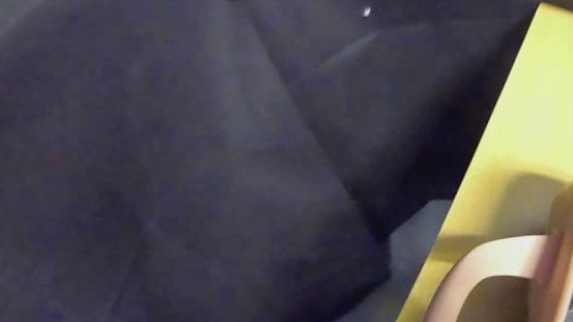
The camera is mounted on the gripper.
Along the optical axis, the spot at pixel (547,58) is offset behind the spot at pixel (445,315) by 21.9 centimetres.
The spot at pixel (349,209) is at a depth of 58.0 centimetres.
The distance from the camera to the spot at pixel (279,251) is 56.0 centimetres.
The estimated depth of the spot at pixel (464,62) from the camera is 53.3 centimetres.
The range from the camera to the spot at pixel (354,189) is 60.0 centimetres.
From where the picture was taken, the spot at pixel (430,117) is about 59.9 centimetres away.
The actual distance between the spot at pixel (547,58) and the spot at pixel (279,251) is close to 54.0 centimetres.
